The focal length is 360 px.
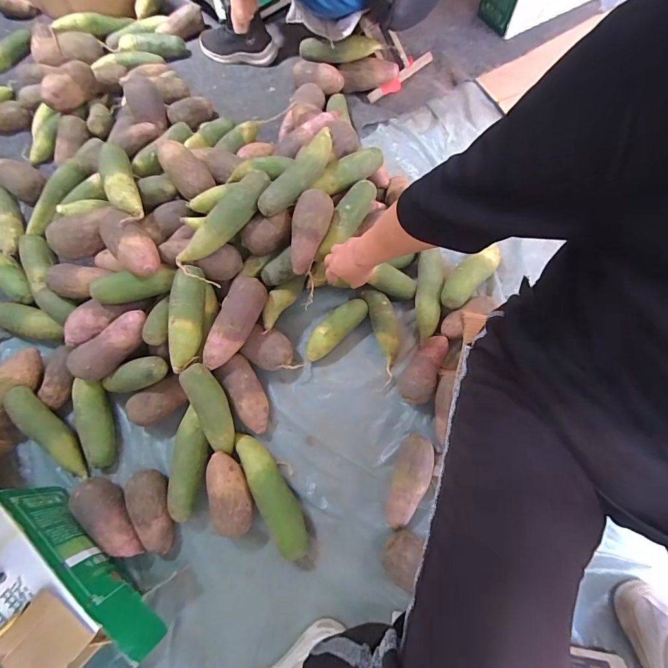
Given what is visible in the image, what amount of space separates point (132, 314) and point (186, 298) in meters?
0.113

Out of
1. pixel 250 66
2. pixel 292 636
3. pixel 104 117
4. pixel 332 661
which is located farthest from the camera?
pixel 250 66

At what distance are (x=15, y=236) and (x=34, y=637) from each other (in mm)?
802

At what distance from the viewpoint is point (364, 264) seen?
0.520 m

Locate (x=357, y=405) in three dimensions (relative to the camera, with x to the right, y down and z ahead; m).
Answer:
(0.045, 0.139, 0.698)

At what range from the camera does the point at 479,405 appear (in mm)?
363

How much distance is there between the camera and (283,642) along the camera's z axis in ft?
1.834

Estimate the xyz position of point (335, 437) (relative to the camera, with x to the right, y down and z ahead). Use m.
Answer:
(0.003, 0.197, 0.685)

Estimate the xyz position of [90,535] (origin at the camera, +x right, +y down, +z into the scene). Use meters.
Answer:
(-0.400, 0.331, 0.591)

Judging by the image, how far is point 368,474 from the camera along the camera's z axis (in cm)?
66.0

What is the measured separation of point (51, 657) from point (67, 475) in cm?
29.0

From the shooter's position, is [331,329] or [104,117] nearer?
[331,329]

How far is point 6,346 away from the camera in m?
0.788

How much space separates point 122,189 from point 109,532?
2.031 ft

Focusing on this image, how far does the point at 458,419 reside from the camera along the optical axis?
14.26 inches

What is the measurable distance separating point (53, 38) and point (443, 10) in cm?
114.4

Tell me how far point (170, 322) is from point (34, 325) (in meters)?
0.350

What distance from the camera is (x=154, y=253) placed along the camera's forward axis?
24.80 inches

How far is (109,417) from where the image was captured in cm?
67.7

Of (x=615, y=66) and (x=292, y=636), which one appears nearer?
(x=615, y=66)

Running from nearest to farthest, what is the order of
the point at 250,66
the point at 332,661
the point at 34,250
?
the point at 332,661 < the point at 34,250 < the point at 250,66

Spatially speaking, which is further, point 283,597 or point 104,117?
point 104,117

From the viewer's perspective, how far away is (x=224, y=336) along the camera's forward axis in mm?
634
